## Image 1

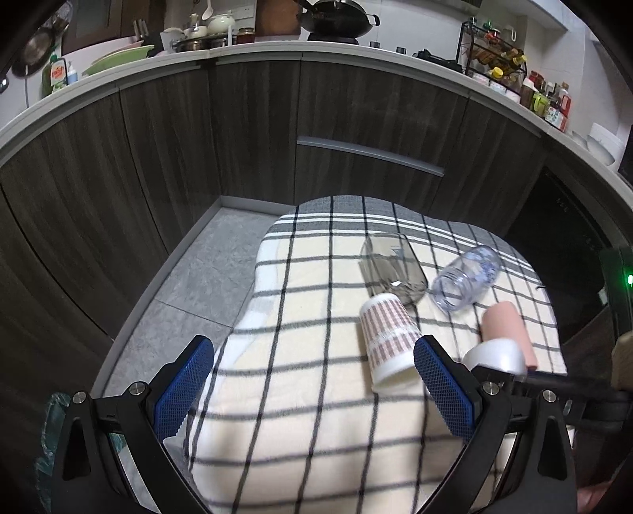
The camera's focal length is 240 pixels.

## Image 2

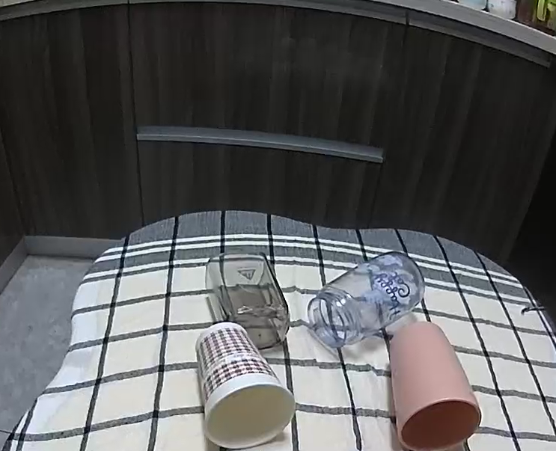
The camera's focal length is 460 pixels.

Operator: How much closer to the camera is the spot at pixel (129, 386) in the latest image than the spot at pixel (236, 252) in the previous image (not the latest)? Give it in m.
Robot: 0.638 m
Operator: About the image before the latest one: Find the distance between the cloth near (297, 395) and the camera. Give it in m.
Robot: 0.228 m
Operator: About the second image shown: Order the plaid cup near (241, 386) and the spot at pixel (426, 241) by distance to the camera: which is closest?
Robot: The plaid cup near (241, 386)
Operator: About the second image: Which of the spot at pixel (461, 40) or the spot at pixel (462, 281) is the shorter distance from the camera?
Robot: The spot at pixel (462, 281)
